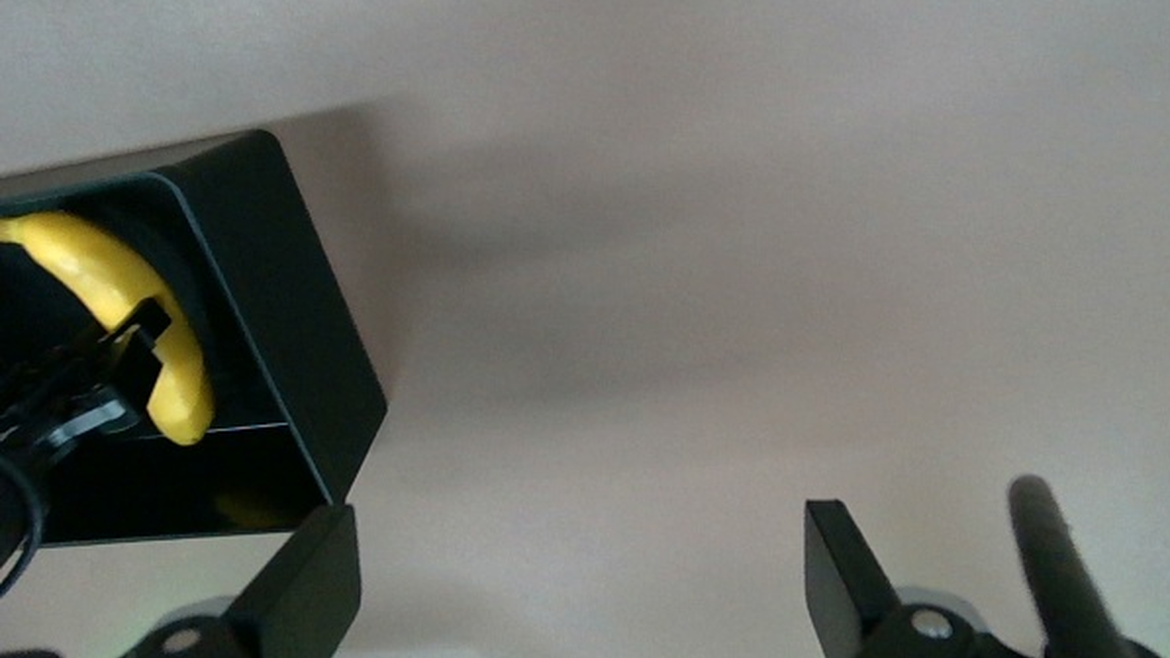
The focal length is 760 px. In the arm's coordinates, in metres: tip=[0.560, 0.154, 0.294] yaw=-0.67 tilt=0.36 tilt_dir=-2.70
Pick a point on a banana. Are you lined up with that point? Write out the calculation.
Banana: at (98, 265)
Going straight down, the gripper lands at: (692, 123)
Gap right in the picture ≈ -0.332 m
Gap up in the picture ≈ -0.070 m
Picture right, in the arm's axes = (cos(yaw), sin(yaw)) = (cos(-0.67), sin(-0.67)) = (0.784, -0.621)
Picture up, in the arm's axes = (-sin(yaw), cos(yaw)) = (0.621, 0.784)
Move = gap right * picture right + gap up * picture up = -0.332 * (0.784, -0.621) + (-0.070) * (0.621, 0.784) = (-0.304, 0.151) m
Target = tip + move = (0.560, 0.154) + (-0.304, 0.151) = (0.256, 0.305) m
Length of the move = sqrt((-0.304)^2 + 0.151^2) = 0.339 m
Lined up (within 0.02 m)? 0.339 >= 0.02, so no
